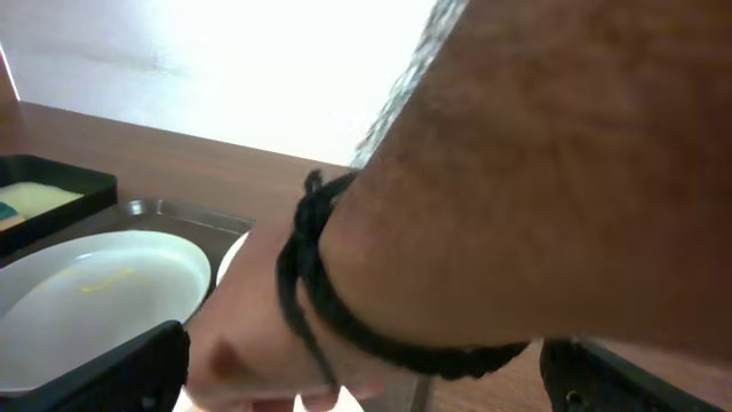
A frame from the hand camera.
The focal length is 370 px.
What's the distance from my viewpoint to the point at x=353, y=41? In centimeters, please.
57.9 cm
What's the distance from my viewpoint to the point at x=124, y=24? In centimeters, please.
69.6 cm
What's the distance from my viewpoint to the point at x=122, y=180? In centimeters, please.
55.6 cm
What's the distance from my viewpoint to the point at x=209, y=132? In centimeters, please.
74.2 cm
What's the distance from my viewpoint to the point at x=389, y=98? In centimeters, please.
59.8 cm
